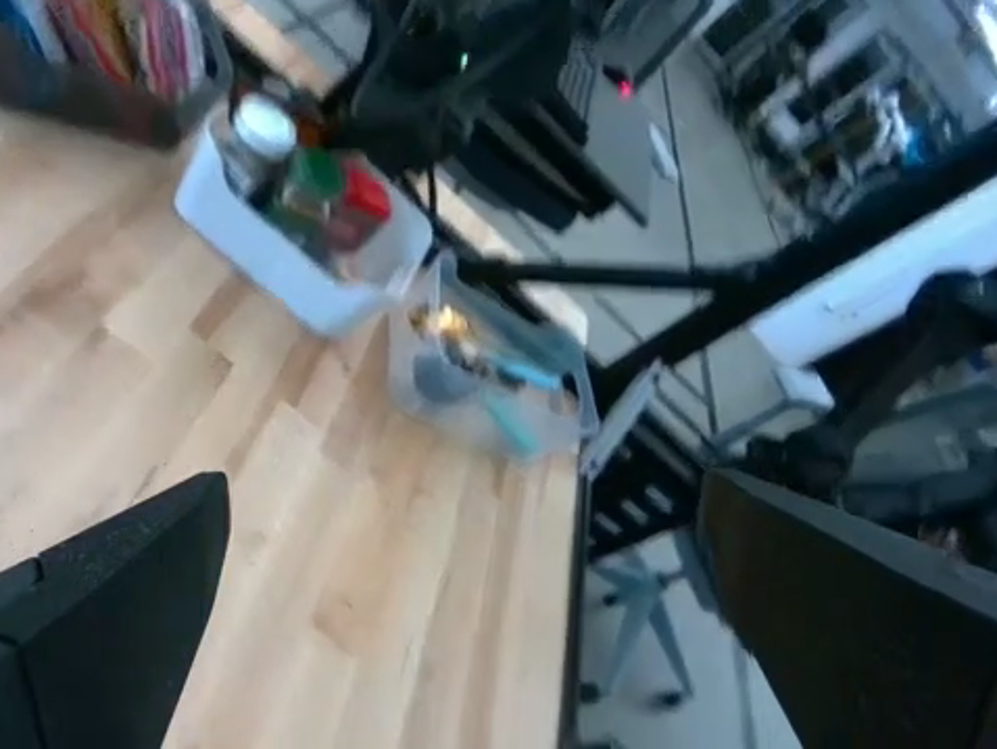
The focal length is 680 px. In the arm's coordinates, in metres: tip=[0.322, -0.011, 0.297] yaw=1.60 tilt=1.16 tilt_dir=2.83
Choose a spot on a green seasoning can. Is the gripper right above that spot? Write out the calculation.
Green seasoning can: pixel (309, 195)
Spot straight below the gripper: below the picture
Error right in the picture: about 0.056 m
Error up in the picture: about 0.375 m
Picture right, in the arm's axes = (cos(yaw), sin(yaw)) = (cos(1.60), sin(1.60)) = (-0.029, 1.000)
Picture up, in the arm's axes = (-sin(yaw), cos(yaw)) = (-1.000, -0.029)
Move = error right * picture right + error up * picture up = 0.056 * (-0.029, 1.000) + 0.375 * (-1.000, -0.029) = (-0.377, 0.045) m
Goal = tip + move = (0.322, -0.011) + (-0.377, 0.045) = (-0.055, 0.034) m
Length of the move = sqrt((-0.377)^2 + 0.045^2) = 0.380 m
Lined up (within 0.02 m)? 0.380 >= 0.02, so no
